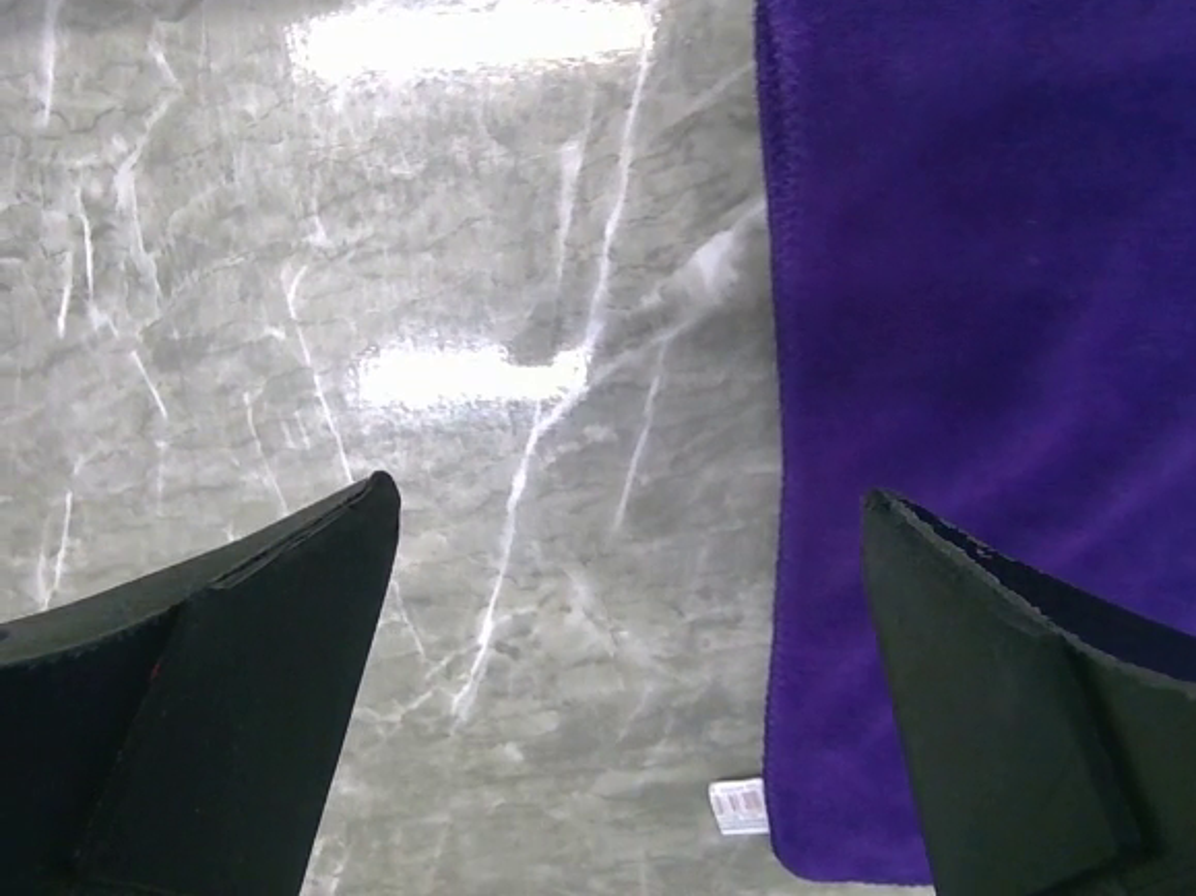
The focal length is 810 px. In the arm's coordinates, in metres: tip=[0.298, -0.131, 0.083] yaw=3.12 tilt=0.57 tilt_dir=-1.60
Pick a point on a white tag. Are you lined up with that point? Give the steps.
White tag: pixel (736, 802)
Spot straight below the gripper: (639, 387)
Error right in the picture ≈ 0.032 m
Error up in the picture ≈ -0.146 m
Picture right, in the arm's axes = (cos(yaw), sin(yaw)) = (cos(3.12), sin(3.12)) = (-1.000, 0.022)
Picture up, in the arm's axes = (-sin(yaw), cos(yaw)) = (-0.022, -1.000)
Move = error right * picture right + error up * picture up = 0.032 * (-1.000, 0.022) + (-0.146) * (-0.022, -1.000) = (-0.029, 0.147) m
Target = tip + move = (0.298, -0.131) + (-0.029, 0.147) = (0.269, 0.016) m
Length of the move = sqrt((-0.029)^2 + 0.147^2) = 0.150 m
Lined up (within 0.02 m)? 0.150 >= 0.02, so no
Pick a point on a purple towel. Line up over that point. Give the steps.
Purple towel: pixel (1044, 137)
Spot straight below the gripper: (639, 387)
Error right in the picture ≈ 0.097 m
Error up in the picture ≈ 0.066 m
Picture right, in the arm's axes = (cos(yaw), sin(yaw)) = (cos(3.12), sin(3.12)) = (-1.000, 0.022)
Picture up, in the arm's axes = (-sin(yaw), cos(yaw)) = (-0.022, -1.000)
Move = error right * picture right + error up * picture up = 0.097 * (-1.000, 0.022) + 0.066 * (-0.022, -1.000) = (-0.098, -0.064) m
Target = tip + move = (0.298, -0.131) + (-0.098, -0.064) = (0.200, -0.195) m
Length of the move = sqrt((-0.098)^2 + (-0.064)^2) = 0.117 m
Lined up to begin with (within 0.02 m)? 0.117 >= 0.02, so no
